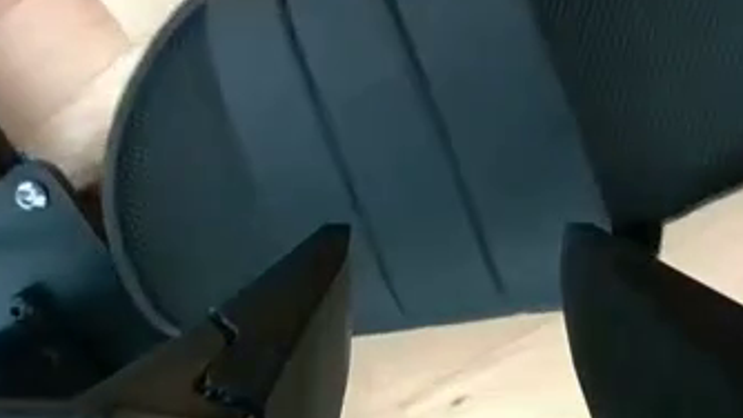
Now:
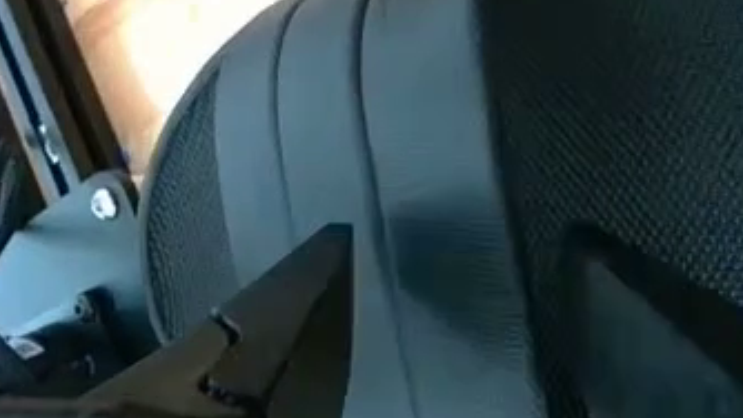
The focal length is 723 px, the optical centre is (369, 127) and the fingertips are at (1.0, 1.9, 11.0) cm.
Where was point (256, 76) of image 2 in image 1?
[261, 10]
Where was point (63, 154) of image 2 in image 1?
out of view
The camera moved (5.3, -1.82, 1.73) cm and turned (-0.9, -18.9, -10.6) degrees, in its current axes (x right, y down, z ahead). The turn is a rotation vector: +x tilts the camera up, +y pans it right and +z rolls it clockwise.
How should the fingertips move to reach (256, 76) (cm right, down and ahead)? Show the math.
In image 1: (261, 10)
Lens distortion: small
Corrected for the turn = (261, 10) rotated by (0.9, 18.9, 10.6) degrees = (525, 1)
Disparity in x = 525 - 256 = 269 px
Pixels from centre = 525 - 369 = 156 px
Depth = (focal length * move right - pixels from centre * move ahead) / disparity = (723 * 5.3 - 156 * 1.73) / 269 = (3831.9 - 269.88) / 269 = 3562.02 / 269 = 13.2 cm
Right of the camera = (x - centre x) * depth / focal length = (256 - 369) * 13.2 / 723 = -2.1 cm
Down from the camera = (y - centre y) * depth / focal length = (76 - 127) * 13.2 / 723 = -0.9 cm
Offset = (right, down, depth) - fingertips = (-2.1, -0.9, 13.2) - (1.0, 1.9, 11.0) = (-3.1, -2.8, 2.2) cm
Would the fingertips close on that exact spot? no
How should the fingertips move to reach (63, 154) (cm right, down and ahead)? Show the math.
In image 1: out of view, so can't triangulate
Estimated depth ~ 23.8 cm
Right of the camera = (x - centre x) * depth / focal length = (63 - 369) * 23.8 / 723 = -10.1 cm
Down from the camera = (y - centre y) * depth / focal length = (154 - 127) * 23.8 / 723 = 0.9 cm
Offset = (right, down, depth) - fingertips = (-10.1, 0.9, 23.8) - (1.0, 1.9, 11.0) = (-11.1, -1.0, 12.8) cm
Would the fingertips close on that exact spot? no
